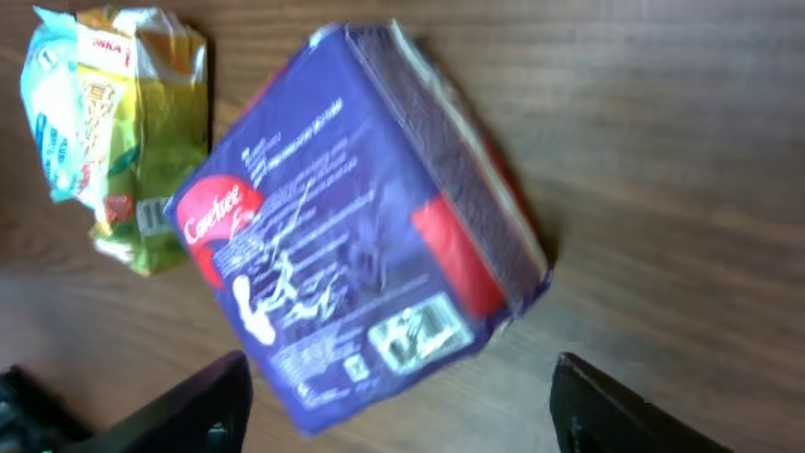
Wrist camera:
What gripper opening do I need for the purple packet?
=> 4.7 inches
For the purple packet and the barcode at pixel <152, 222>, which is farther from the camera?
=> the barcode
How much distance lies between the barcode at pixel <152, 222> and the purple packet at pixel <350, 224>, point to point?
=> 6.0 inches
